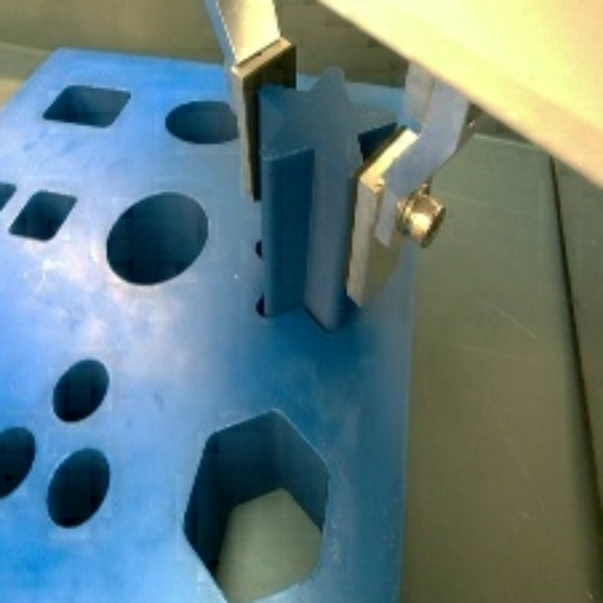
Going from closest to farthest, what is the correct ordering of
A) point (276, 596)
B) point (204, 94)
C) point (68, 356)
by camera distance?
point (276, 596)
point (68, 356)
point (204, 94)

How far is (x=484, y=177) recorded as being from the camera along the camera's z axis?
0.894ft

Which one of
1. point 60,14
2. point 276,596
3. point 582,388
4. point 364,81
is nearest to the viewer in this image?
point 276,596

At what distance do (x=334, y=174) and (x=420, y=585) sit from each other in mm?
119

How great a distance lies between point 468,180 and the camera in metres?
0.271

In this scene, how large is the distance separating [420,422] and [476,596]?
0.179 ft

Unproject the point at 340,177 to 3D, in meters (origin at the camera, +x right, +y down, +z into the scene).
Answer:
(0.011, -0.025, 0.114)

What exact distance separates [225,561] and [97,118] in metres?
0.195

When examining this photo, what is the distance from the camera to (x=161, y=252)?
20.1 cm

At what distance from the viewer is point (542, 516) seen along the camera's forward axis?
0.548ft

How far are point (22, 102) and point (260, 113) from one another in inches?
6.50

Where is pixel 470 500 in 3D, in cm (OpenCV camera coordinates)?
(7.0, 6.1, 17.0)

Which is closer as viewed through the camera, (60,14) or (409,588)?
(409,588)

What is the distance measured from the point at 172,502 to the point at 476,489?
0.405 ft

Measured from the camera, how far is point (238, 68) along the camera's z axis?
127mm

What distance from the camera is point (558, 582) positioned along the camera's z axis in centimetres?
15.5

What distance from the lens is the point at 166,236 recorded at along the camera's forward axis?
0.198 metres

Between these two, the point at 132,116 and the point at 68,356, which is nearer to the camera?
the point at 68,356

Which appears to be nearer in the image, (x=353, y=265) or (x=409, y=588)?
(x=353, y=265)

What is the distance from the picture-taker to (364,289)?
128 mm

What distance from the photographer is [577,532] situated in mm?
164

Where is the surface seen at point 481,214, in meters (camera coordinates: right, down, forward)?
(0.110, -0.040, 0.255)

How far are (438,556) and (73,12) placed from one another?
405 mm
